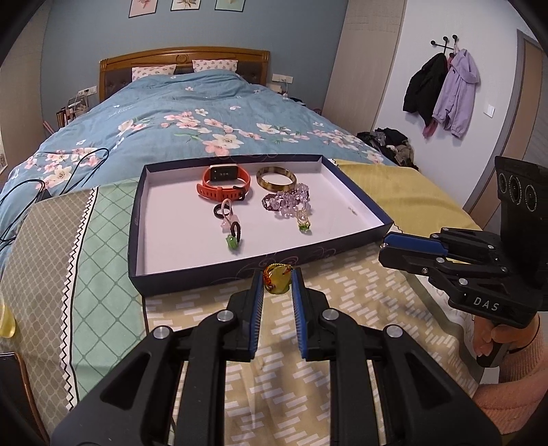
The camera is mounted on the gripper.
[request] Relative to the spot at pixel x=152, y=212, how far back does the spot at pixel x=267, y=201 sit, in meters? Answer in JSON.
[reply] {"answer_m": 0.053}
[request] Depth of the spot at pixel x=155, y=87 from the viewer, in meters? Answer in JSON.
[reply] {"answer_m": 1.271}
[request] Given the spot at pixel x=148, y=254 and the spot at pixel x=259, y=83, return the one farther from the camera. Answer in JSON.
[reply] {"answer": "spot at pixel x=259, y=83"}
